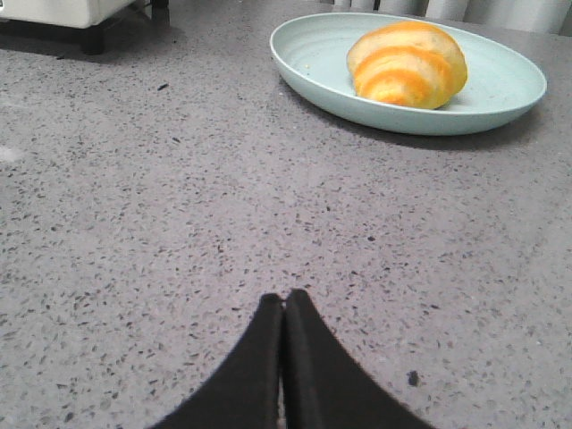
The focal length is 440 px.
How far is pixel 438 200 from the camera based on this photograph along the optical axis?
0.235 metres

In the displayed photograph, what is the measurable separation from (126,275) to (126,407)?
5.5cm

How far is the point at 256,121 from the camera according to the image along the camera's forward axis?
28.6cm

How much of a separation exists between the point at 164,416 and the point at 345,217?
0.394 feet

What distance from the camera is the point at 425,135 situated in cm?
28.9

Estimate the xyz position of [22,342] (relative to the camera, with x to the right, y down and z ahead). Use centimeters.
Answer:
(-9.0, 4.6, 14.9)

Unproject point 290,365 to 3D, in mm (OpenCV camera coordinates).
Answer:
(0, 34, 93)

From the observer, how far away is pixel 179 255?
187mm

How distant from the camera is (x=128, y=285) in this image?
17.1cm

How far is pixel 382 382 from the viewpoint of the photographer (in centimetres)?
15.0

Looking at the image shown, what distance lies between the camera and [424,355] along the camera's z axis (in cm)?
15.9

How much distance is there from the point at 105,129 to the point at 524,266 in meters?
0.236

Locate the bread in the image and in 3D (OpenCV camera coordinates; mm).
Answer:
(408, 65), at (76, -89, 280)

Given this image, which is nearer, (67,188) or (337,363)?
(337,363)

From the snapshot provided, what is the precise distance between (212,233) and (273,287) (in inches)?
1.63

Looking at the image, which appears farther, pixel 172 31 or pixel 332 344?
pixel 172 31

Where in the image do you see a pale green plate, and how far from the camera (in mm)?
(500, 94), 339 mm

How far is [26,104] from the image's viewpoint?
27.7 cm

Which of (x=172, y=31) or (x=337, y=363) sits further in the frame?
(x=172, y=31)
